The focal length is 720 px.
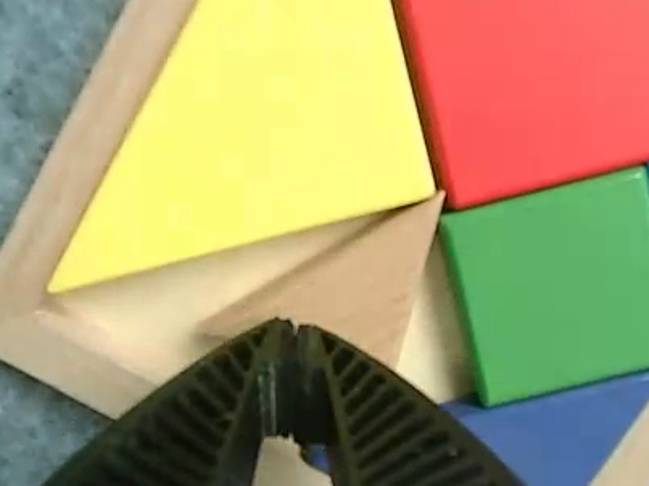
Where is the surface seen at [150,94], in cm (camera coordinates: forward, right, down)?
(11.6, -2.8, -2.4)

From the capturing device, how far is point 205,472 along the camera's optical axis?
0.298ft

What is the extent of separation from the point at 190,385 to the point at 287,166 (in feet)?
0.12

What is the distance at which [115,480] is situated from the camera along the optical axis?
8.8 cm

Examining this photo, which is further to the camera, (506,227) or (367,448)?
(506,227)

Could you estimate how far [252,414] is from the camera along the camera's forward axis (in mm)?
107

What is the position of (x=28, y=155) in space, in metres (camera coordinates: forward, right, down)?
(0.127, -0.051, -0.015)

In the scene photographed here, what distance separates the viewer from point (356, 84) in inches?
4.52

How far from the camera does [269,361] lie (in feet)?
0.36

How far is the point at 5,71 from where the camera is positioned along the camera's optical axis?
12.4 cm

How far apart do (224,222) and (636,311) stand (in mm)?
70

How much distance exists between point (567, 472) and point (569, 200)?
0.05 metres

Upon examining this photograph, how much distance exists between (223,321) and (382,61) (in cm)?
5.3

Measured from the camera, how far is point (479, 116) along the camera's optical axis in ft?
0.38

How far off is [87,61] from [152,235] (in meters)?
0.03

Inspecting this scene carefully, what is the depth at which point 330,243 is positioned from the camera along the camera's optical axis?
0.12 m

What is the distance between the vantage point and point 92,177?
0.395ft

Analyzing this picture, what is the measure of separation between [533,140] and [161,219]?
62 mm

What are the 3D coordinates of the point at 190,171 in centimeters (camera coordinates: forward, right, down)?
(11.9, -2.2, -1.2)

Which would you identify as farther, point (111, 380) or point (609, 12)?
point (111, 380)

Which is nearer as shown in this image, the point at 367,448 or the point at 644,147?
the point at 367,448
